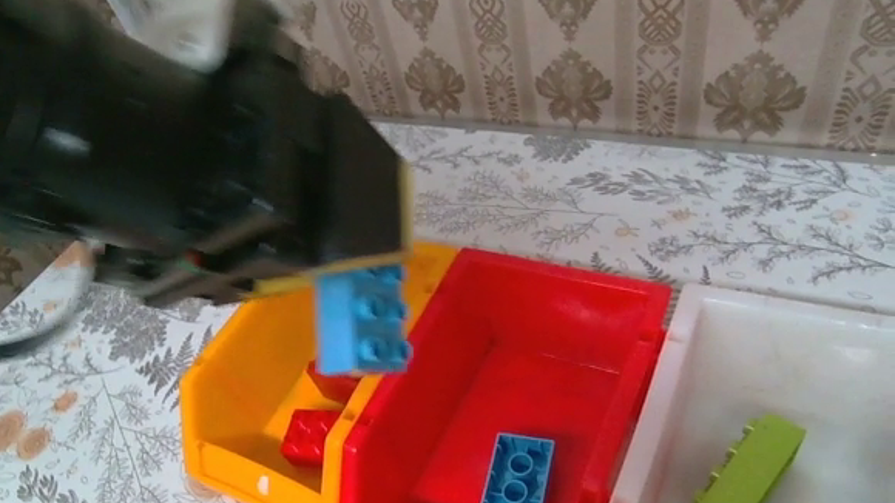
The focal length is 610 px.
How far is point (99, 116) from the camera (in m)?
0.143
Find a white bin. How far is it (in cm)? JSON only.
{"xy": [772, 341], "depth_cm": 28.8}
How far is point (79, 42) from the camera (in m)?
0.140
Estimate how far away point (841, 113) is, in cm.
43.2
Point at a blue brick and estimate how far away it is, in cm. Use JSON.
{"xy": [363, 318], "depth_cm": 22.4}
